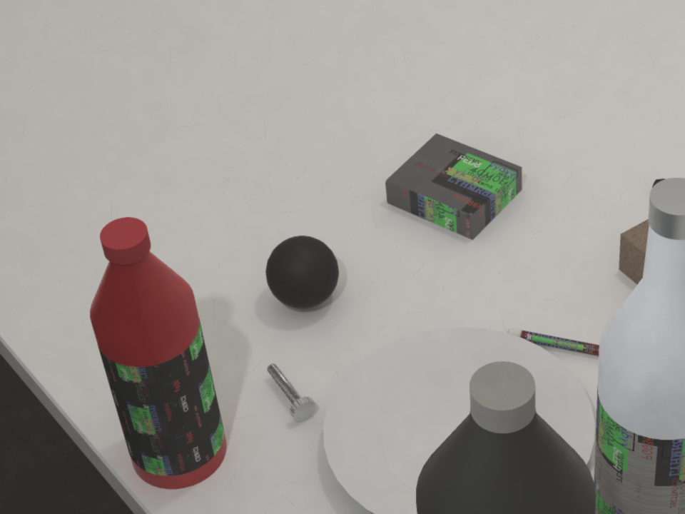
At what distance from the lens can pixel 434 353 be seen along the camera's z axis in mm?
1110

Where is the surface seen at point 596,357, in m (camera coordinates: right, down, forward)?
(0.188, 0.074, 1.111)

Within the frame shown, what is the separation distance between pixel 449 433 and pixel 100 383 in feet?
0.885

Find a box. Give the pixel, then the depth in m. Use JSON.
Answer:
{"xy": [454, 185], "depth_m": 1.227}

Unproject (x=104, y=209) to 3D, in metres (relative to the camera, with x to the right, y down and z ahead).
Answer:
(-0.204, -0.041, 1.286)

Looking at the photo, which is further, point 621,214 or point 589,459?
point 621,214

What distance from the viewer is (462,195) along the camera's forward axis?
1217mm

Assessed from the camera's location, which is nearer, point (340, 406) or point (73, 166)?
point (340, 406)

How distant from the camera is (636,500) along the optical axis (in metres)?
0.903

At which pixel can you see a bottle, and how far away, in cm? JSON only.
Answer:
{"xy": [156, 362], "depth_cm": 96.9}

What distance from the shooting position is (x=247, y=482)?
3.460 feet

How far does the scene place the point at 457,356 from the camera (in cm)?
110.8

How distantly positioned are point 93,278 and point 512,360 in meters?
0.355

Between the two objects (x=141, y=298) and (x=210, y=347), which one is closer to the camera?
(x=141, y=298)

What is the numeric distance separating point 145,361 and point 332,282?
0.734ft

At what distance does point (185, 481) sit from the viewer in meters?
1.052

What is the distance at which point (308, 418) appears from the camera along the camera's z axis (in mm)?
1092

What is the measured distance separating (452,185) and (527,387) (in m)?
0.557

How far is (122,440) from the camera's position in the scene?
109.4 centimetres
